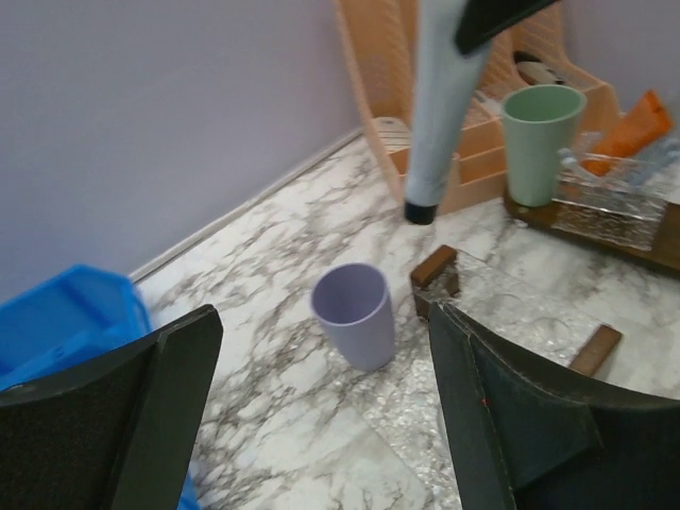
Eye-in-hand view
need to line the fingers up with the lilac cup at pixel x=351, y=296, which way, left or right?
Looks like right.

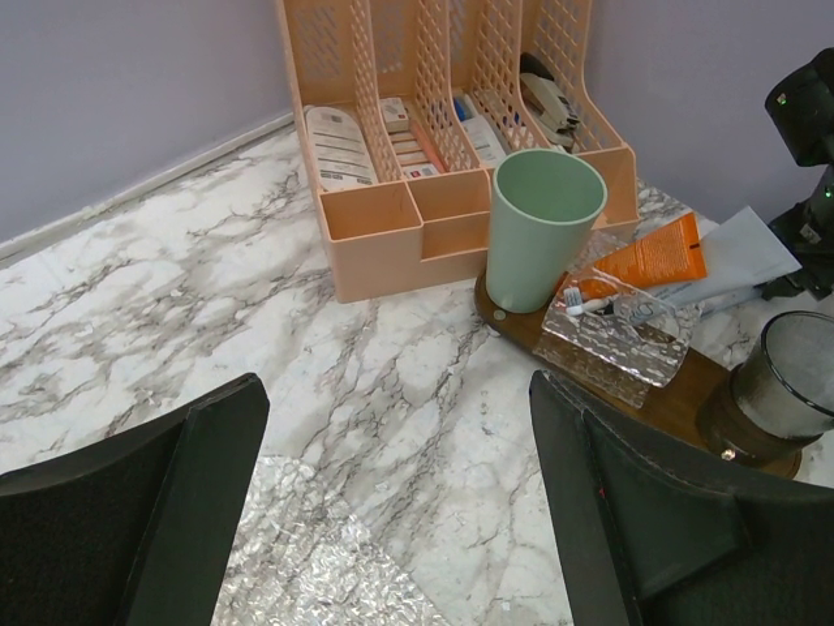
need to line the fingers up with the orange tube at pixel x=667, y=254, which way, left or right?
Looks like right.

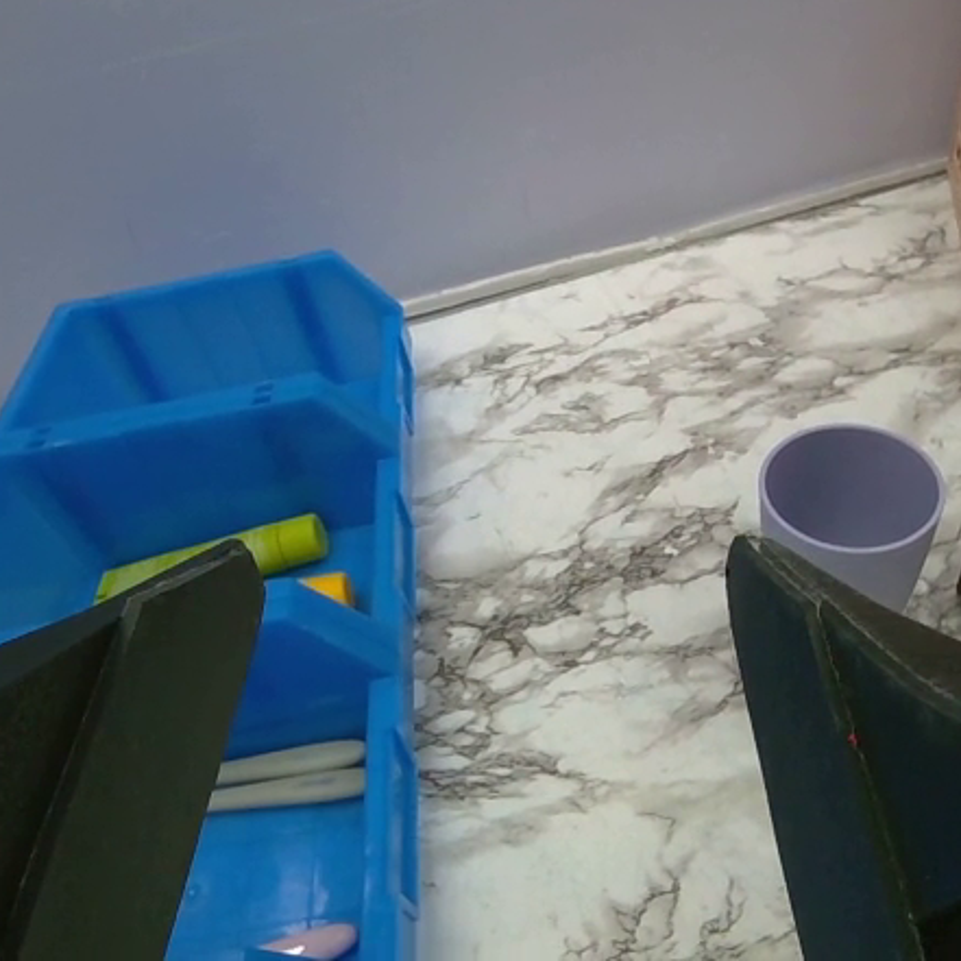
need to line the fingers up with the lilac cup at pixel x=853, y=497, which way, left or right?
Looks like right.

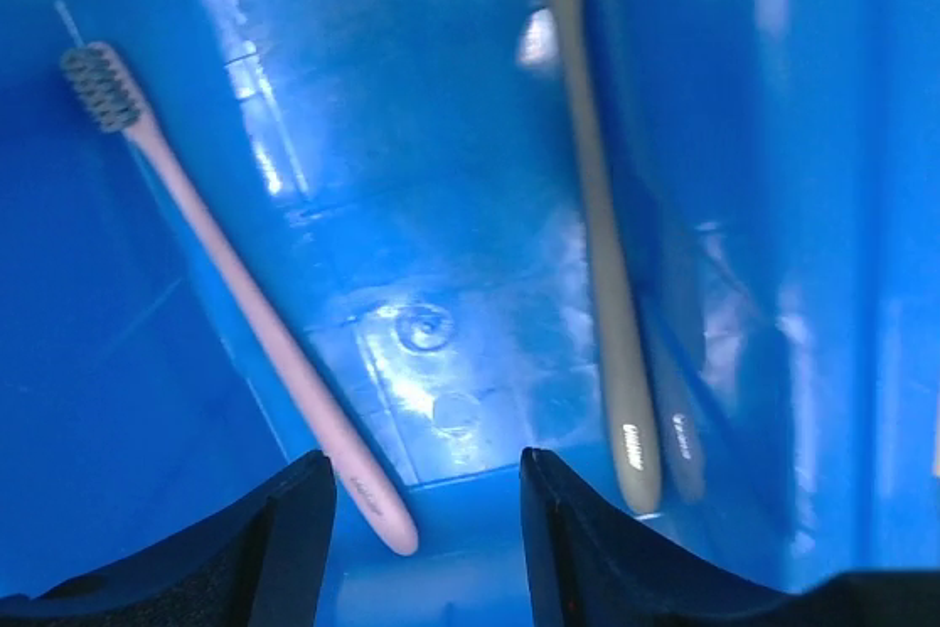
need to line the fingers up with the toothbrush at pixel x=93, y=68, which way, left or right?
Looks like left.

